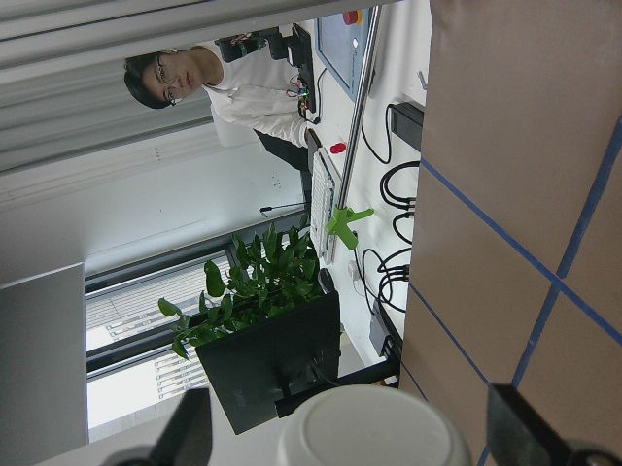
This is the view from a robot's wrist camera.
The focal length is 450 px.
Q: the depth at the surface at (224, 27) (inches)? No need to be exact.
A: It's roughly 15 inches from the lens.
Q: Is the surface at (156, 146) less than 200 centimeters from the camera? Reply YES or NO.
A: NO
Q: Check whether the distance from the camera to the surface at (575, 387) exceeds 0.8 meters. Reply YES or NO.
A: NO
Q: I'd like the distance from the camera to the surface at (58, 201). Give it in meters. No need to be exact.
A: Roughly 3.40 meters.
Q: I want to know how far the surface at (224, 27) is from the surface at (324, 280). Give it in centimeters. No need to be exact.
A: Somewhere around 125 centimeters.
